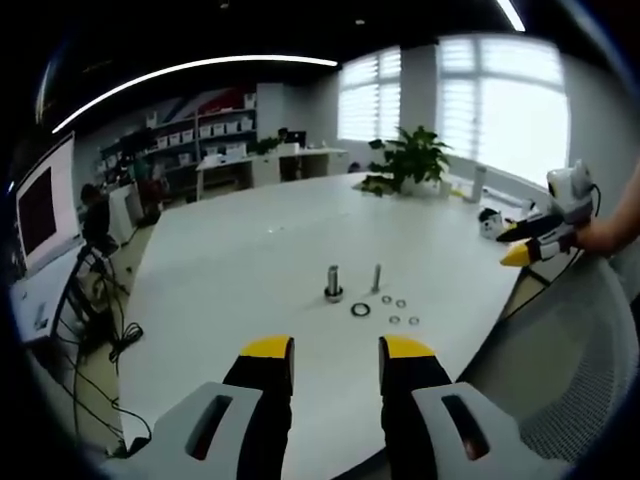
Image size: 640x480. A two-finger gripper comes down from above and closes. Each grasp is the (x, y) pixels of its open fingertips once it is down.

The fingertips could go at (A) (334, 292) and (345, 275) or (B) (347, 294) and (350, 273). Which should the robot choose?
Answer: A

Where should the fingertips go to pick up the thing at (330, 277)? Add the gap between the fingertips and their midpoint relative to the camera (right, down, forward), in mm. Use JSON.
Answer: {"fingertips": [[321, 283], [343, 281]], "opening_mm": 40, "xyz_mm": [-2, 67, 372]}

